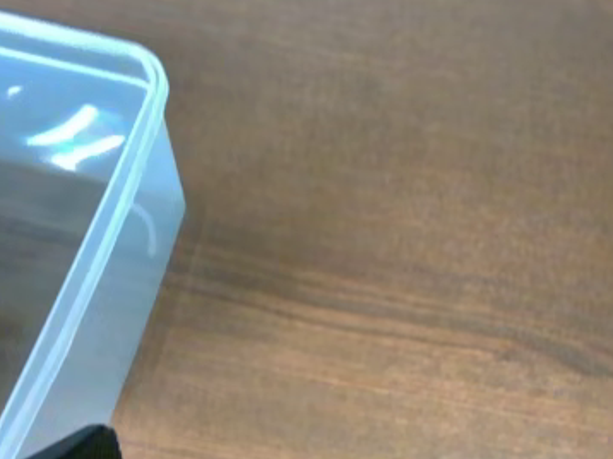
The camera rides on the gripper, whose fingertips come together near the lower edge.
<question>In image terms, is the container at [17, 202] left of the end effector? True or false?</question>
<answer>True</answer>
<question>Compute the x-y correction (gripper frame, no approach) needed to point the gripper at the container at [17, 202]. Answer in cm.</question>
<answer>Left by 19.5 cm / down by 2.7 cm</answer>
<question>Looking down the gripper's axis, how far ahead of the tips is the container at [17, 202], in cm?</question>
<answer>20.2 cm</answer>
